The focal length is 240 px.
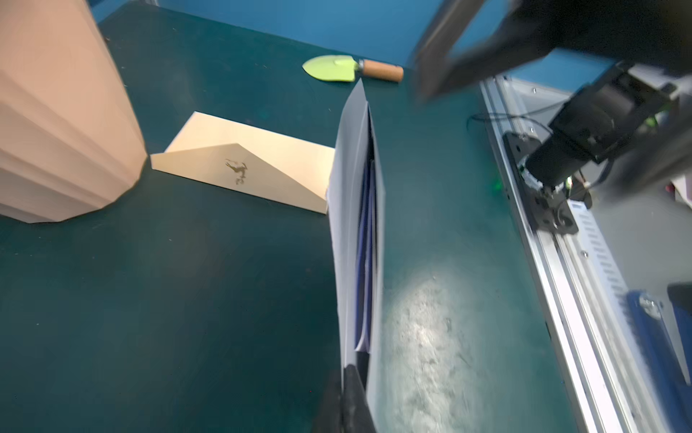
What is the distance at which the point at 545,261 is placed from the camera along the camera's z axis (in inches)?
12.60

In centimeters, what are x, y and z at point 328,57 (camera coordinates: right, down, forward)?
(-2.6, -31.5, 47.2)

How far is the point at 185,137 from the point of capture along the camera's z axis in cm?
31.7

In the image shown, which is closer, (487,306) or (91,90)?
(91,90)

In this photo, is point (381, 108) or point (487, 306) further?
point (381, 108)

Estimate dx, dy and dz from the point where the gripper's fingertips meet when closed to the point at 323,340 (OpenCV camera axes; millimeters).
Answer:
(-18, 49, 137)

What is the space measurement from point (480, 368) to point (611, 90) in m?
0.33

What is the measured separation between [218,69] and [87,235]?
306 millimetres

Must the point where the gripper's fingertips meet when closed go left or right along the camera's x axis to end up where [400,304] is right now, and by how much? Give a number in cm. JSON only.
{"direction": "right", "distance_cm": 6.3}

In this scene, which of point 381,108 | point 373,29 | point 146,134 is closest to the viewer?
point 146,134

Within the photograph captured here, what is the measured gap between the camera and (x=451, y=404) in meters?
0.23

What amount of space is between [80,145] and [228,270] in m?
0.15

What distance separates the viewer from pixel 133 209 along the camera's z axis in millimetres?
260

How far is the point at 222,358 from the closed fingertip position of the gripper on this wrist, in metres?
0.17

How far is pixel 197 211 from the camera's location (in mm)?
273

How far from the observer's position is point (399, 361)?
0.23m

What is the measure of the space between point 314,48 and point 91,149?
0.43 metres

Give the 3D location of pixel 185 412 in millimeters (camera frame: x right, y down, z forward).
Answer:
(-123, 134, 190)

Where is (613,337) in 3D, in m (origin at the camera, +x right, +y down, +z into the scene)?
(0.322, 0.118, 0.285)

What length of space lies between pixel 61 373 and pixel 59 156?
158 millimetres

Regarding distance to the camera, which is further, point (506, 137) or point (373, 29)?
point (373, 29)

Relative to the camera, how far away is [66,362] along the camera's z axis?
0.19 m

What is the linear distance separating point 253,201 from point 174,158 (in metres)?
0.10

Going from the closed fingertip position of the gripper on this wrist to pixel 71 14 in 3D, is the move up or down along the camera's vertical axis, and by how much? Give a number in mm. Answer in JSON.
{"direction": "up", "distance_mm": 176}

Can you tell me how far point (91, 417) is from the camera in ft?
0.59

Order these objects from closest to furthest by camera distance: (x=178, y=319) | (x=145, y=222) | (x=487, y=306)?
1. (x=178, y=319)
2. (x=145, y=222)
3. (x=487, y=306)

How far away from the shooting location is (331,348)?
0.23 meters
